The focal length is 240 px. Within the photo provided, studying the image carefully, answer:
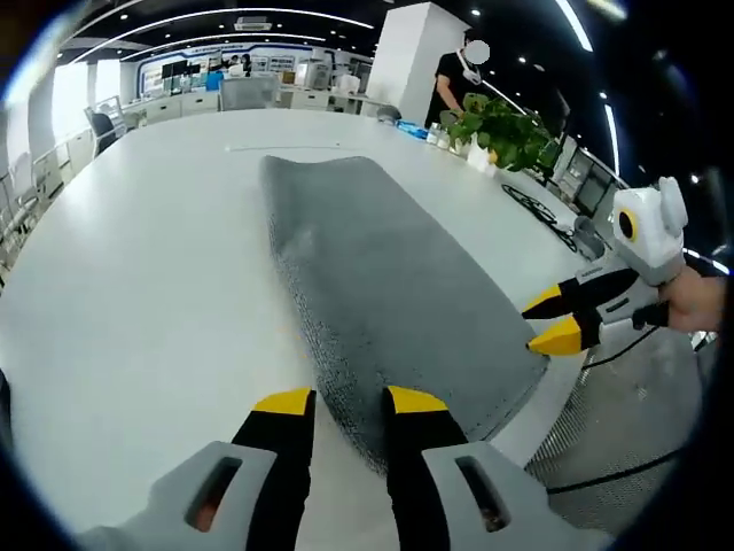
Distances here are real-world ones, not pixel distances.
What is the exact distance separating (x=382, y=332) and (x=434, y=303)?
5.6cm

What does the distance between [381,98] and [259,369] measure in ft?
12.778

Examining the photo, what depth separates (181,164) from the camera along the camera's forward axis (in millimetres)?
297

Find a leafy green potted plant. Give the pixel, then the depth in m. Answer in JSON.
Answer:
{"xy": [502, 129], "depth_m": 0.557}

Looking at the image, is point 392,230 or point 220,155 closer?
point 392,230

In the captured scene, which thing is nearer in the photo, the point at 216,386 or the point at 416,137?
the point at 216,386

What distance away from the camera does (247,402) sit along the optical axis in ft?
0.371

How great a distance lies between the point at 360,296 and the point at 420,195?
262mm

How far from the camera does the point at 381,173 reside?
1.046 ft

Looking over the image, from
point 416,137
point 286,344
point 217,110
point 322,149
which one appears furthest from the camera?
point 217,110

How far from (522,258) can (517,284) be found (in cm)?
8.6

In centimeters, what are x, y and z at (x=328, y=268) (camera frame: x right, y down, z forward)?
(-2.3, -0.9, 18.4)

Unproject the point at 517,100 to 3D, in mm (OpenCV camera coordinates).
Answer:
(3694, -4179, 3555)

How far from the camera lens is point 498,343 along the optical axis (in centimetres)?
16.7

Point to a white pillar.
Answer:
(404, 52)

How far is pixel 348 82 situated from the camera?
2559 millimetres

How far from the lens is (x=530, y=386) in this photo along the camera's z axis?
146mm

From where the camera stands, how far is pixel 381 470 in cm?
10.1

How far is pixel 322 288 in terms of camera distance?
16.8 centimetres
